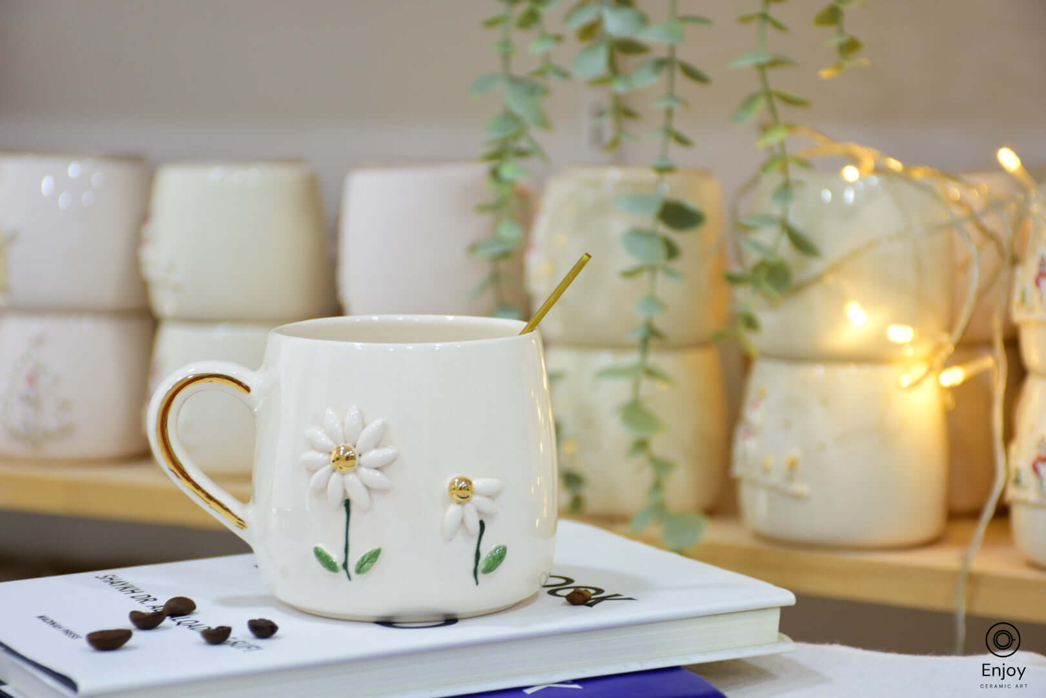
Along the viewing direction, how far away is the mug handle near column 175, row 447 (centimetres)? Its depth is about 52.3 cm.
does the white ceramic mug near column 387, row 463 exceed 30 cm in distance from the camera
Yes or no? yes
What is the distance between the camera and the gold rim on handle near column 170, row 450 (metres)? Depth: 0.523 m.
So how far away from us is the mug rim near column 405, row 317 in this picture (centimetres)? 54.9 cm, roughly.
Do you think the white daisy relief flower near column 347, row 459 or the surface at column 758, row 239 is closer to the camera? the white daisy relief flower near column 347, row 459
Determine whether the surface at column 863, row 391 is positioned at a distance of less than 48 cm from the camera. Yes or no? no
